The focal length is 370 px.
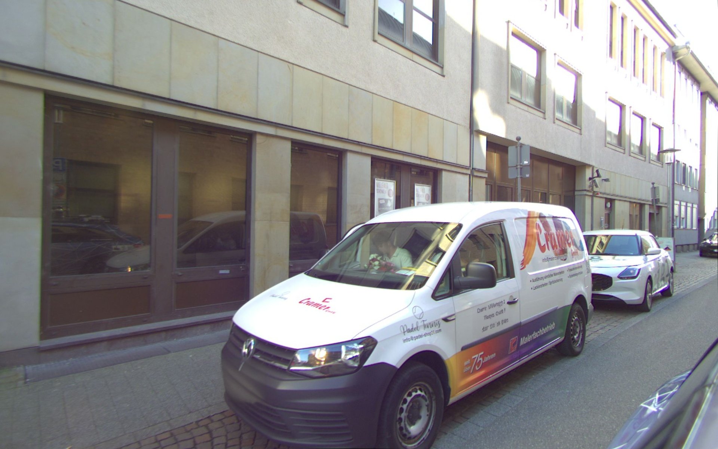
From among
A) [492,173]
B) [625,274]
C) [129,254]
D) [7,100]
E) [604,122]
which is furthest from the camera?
[604,122]

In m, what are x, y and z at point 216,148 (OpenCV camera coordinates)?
(-1.93, -0.96, 5.19)

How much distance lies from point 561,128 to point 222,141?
38.8 ft

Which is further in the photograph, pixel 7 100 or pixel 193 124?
pixel 193 124

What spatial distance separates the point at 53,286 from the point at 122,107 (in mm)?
2091

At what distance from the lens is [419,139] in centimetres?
811

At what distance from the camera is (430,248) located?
3692 mm

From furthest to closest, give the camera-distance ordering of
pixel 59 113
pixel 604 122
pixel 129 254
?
pixel 604 122 → pixel 129 254 → pixel 59 113

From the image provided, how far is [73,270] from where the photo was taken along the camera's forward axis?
411cm

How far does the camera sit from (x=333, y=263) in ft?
13.0

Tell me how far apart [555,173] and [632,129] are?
7.57m

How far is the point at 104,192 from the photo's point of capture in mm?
4335

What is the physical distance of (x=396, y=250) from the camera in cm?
422

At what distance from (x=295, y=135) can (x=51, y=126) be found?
305cm

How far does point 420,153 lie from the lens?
26.9 ft

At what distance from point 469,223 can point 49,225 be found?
14.3ft

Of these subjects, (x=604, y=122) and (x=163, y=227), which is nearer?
(x=163, y=227)

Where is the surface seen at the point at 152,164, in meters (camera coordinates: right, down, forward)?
(-2.51, -0.68, 4.64)

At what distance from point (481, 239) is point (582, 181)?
13847mm

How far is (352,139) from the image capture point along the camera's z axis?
6661mm

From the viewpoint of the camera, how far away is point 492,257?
3632 mm

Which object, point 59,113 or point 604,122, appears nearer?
point 59,113

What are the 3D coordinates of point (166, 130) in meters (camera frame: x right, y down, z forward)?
(-2.41, -1.11, 4.77)
